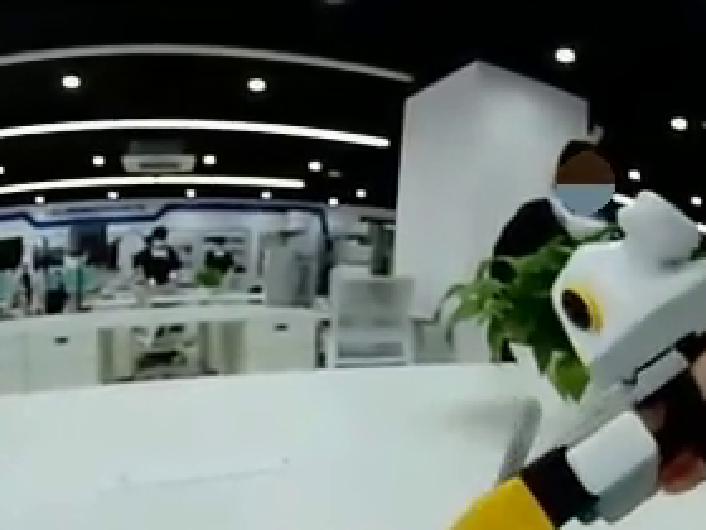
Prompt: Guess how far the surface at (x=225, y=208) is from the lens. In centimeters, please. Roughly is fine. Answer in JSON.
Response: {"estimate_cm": 522}

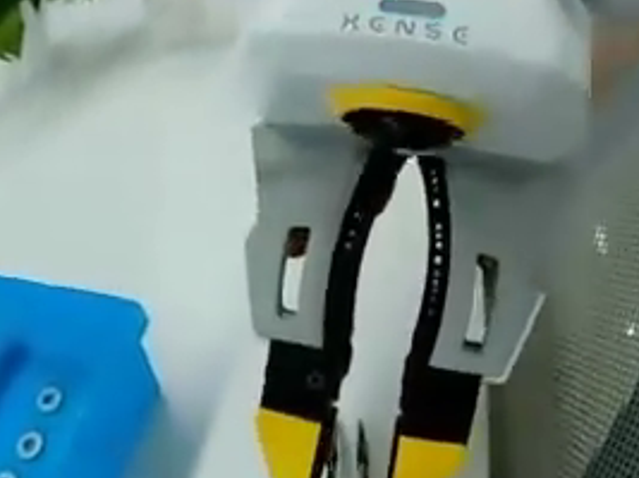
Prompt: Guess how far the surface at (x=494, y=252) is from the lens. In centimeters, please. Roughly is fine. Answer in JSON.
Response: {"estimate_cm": 13}

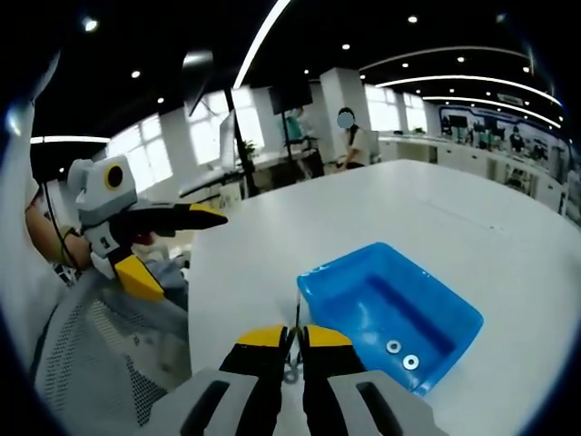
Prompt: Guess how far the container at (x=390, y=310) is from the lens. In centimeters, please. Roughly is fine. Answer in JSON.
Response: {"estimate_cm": 19}

